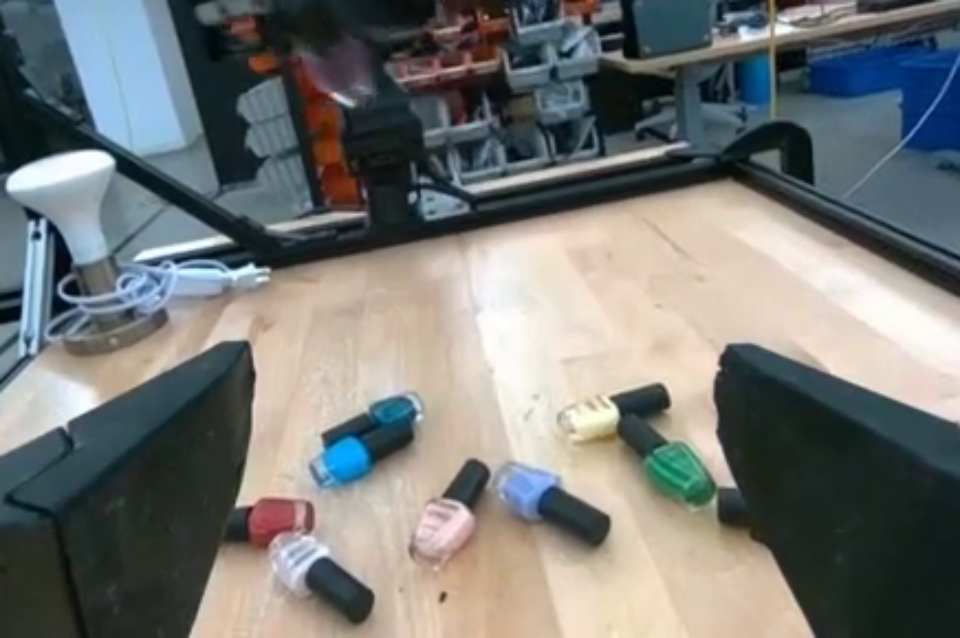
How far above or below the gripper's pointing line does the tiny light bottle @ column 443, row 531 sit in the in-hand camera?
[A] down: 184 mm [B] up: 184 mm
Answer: [A] down: 184 mm
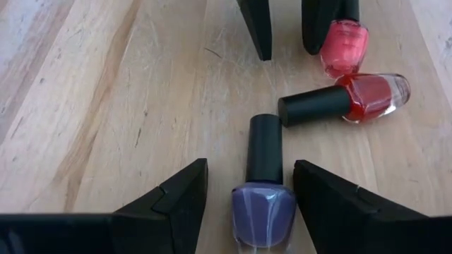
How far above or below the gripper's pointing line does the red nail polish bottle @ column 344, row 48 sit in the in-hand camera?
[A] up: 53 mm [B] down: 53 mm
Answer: [A] up: 53 mm
